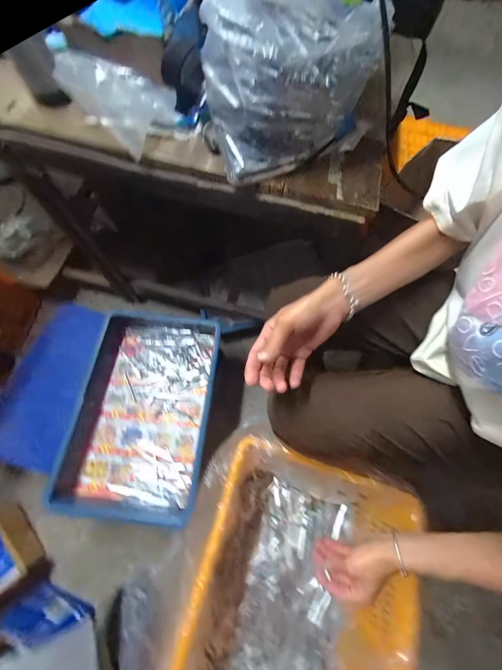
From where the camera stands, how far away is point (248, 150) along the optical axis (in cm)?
31.7

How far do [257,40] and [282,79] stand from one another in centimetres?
4.2

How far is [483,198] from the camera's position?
25.5 cm

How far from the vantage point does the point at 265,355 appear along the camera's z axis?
0.288m

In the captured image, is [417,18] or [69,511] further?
[69,511]

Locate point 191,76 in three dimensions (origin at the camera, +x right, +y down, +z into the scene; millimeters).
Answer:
(-92, -404, 387)

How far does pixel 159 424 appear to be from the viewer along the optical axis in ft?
1.947

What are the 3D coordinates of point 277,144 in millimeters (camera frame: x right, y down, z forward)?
(33, -239, 311)

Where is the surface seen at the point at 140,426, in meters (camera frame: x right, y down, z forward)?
(-0.260, 0.215, 0.585)

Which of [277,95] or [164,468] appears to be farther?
[164,468]

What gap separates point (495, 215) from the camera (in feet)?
0.852

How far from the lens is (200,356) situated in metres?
0.648

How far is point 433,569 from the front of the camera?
12.23 inches

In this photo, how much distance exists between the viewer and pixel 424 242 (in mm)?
319

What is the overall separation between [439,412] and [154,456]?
21.57 inches

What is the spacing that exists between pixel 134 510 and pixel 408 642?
51.0 centimetres

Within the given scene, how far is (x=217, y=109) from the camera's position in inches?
12.28

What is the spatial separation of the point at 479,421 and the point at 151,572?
0.714 metres

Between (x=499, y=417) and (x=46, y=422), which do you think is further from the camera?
(x=46, y=422)

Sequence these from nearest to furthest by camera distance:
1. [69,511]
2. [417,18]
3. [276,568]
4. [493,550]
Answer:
[493,550] → [417,18] → [69,511] → [276,568]

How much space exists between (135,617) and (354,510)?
512 mm

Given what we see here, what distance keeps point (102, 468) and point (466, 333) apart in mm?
706

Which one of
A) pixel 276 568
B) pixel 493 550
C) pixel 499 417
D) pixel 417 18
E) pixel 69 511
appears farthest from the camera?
pixel 276 568
